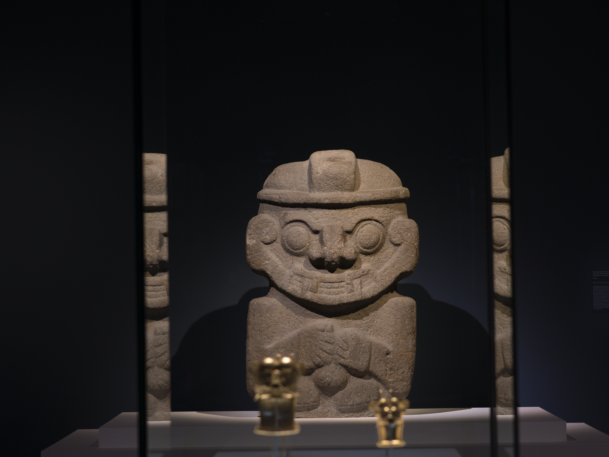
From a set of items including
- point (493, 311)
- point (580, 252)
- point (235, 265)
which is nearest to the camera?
point (493, 311)

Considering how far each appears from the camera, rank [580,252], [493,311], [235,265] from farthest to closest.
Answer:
1. [580,252]
2. [235,265]
3. [493,311]

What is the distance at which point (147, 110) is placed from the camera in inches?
77.6

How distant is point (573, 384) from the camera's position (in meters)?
3.96

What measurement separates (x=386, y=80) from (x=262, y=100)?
0.50 meters

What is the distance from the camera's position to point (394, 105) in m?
2.66

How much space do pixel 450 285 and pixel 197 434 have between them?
120 cm

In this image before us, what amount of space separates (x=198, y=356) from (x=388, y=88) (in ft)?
4.17

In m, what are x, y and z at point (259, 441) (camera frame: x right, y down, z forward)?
(-0.14, 0.68, 2.12)

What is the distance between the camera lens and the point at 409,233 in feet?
10.7

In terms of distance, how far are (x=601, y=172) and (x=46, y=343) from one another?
3.48 meters

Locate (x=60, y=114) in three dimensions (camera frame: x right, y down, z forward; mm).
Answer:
(-1485, -697, 4062)

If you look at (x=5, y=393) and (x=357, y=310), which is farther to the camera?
(x=5, y=393)

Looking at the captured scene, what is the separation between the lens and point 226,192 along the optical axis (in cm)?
264

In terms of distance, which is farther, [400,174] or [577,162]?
[577,162]

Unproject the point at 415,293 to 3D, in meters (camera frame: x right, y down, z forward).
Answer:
(0.56, 0.33, 3.39)

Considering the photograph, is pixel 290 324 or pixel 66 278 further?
pixel 66 278

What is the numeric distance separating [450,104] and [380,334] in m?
1.26

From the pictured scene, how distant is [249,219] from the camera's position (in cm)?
322

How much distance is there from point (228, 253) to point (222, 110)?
1.92 ft

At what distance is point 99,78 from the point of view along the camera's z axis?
4079mm

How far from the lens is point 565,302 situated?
157 inches

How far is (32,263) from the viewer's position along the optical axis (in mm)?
4040
